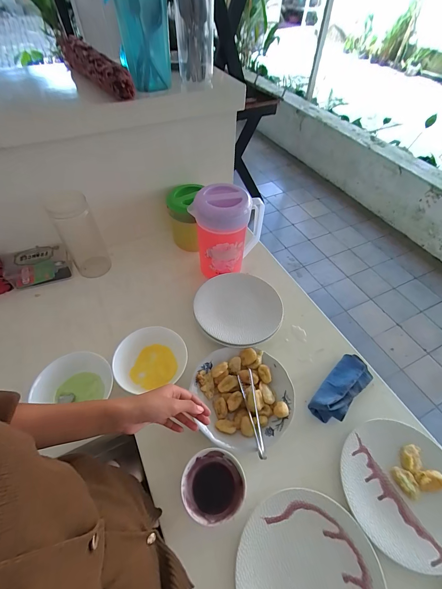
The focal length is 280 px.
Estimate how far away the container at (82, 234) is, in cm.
71.8
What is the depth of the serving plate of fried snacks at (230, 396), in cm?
53.8
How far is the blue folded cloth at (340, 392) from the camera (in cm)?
55.4
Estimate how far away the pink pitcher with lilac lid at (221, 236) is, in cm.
69.9
